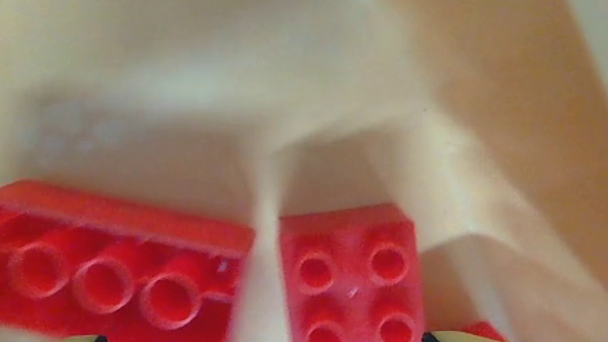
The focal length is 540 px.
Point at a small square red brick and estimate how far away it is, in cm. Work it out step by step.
Position in the image: (350, 279)
Edge pixels: (286, 295), (420, 279)
Size in pixels = √((420 − 286)² + (295 − 279)²) = 135 px
Real size ≈ 3.1 cm
Distance from the camera = focal length × real size / size in pixels = 540 × 3.1 / 135 = 12.4 cm
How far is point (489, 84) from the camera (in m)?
0.11
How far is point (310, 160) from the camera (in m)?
0.14
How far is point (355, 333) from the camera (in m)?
0.12
